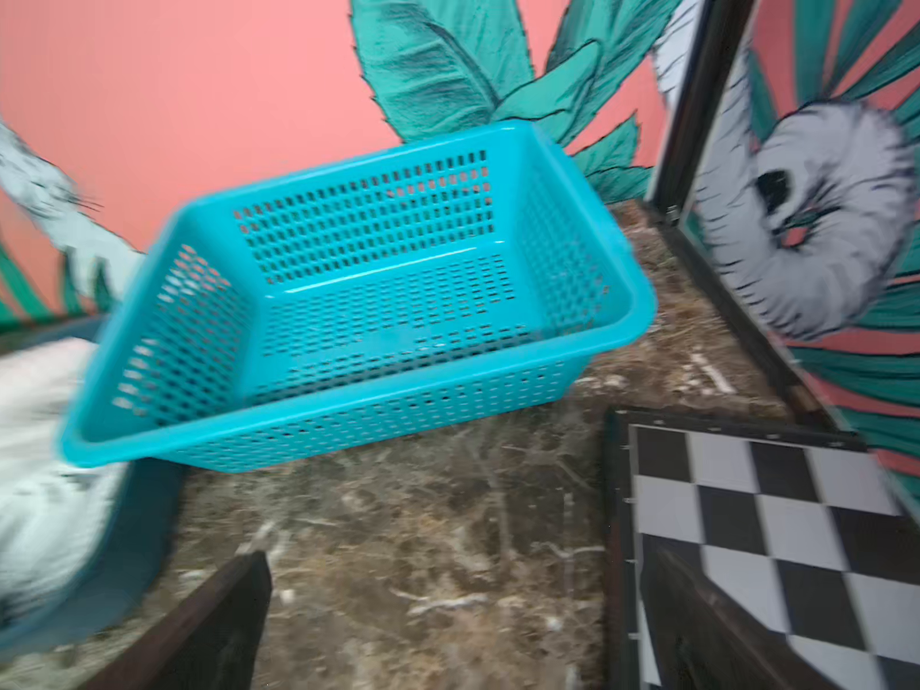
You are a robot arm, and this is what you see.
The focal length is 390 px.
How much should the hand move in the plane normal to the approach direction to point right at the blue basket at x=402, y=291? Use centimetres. left 5.1 cm, down 3.7 cm
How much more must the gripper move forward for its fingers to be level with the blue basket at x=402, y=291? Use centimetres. approx. 32.4 cm
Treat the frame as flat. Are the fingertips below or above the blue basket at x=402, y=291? below
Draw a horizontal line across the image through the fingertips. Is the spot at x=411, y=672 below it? yes
